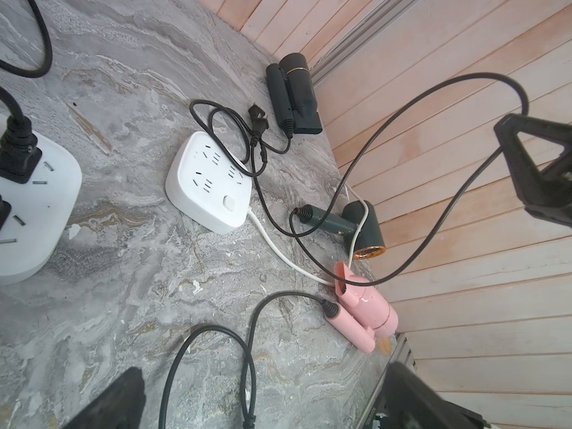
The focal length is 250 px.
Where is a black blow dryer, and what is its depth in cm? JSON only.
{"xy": [287, 76], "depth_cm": 51.8}
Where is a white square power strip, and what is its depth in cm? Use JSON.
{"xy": [207, 186], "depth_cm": 27.6}
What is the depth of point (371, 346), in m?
0.45
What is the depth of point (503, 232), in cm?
54.2
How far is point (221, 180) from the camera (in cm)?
29.5
